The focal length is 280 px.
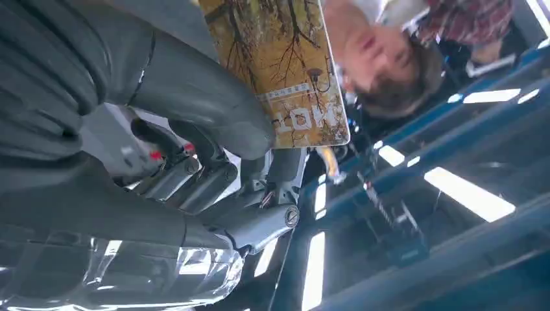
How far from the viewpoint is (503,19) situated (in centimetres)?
159.2

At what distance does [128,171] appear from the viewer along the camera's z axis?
4.049 feet

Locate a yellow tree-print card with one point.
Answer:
[279, 70]

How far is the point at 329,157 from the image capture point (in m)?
1.882

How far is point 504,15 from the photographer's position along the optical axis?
1589 millimetres

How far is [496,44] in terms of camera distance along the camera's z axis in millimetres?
1704
